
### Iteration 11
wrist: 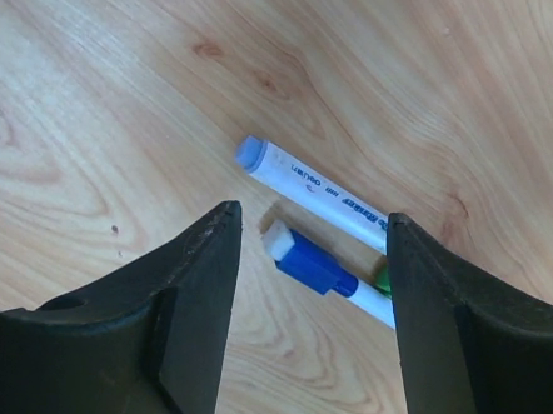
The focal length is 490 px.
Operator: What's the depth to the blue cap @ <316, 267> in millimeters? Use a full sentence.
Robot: The estimated depth of the blue cap @ <316, 267> from the camera is 174 millimetres.

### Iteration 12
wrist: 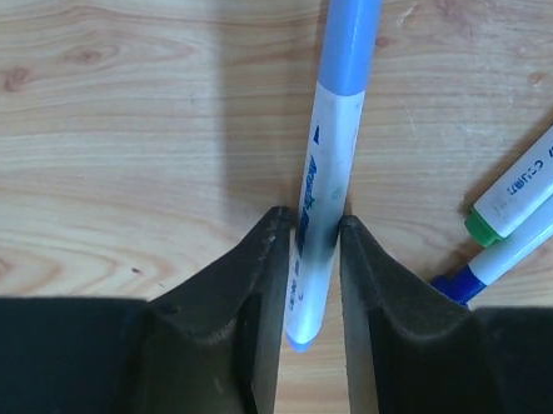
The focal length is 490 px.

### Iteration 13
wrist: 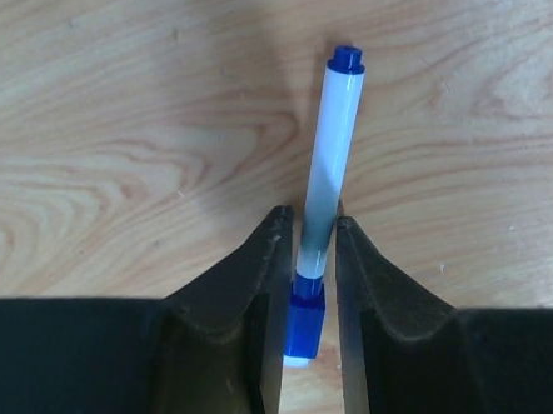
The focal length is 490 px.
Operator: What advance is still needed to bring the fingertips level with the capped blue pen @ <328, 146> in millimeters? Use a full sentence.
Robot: The approach-axis offset between the TCP and the capped blue pen @ <328, 146> is 6 millimetres.
